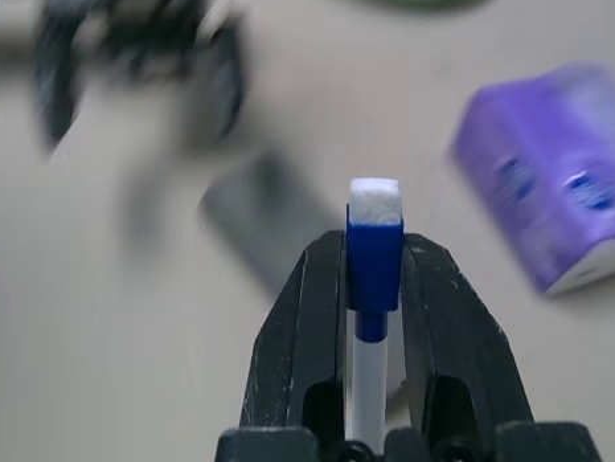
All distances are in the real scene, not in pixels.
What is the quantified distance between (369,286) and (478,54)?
369mm

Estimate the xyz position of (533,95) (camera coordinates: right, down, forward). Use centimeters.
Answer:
(13.8, -8.2, 31.1)

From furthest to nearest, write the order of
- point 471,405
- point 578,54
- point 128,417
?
point 578,54, point 128,417, point 471,405

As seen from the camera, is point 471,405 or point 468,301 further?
point 468,301

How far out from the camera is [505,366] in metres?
0.086

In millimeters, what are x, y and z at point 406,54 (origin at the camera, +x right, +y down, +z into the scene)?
(82, -146, 424)

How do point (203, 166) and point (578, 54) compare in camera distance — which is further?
point (578, 54)

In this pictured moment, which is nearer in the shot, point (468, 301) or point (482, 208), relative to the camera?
point (468, 301)

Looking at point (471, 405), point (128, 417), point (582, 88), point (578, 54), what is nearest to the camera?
point (471, 405)

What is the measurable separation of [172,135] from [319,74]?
12.5cm

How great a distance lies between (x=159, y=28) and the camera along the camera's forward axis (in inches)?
10.96

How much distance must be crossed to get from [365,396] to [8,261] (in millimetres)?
239

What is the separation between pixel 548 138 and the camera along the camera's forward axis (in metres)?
0.293

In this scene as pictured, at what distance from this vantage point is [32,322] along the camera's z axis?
0.275 metres

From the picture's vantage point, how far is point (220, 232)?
1.035 feet

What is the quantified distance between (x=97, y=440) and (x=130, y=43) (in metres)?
0.200

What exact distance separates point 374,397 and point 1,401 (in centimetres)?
20.1

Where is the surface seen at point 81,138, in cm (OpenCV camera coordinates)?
(-15.0, -6.1, 34.5)

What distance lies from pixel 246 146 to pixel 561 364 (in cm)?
23.4

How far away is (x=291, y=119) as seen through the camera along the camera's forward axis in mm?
372

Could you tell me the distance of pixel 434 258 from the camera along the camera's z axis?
0.376 feet

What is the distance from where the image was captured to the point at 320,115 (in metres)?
0.376

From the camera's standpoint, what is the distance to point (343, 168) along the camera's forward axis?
1.149 feet
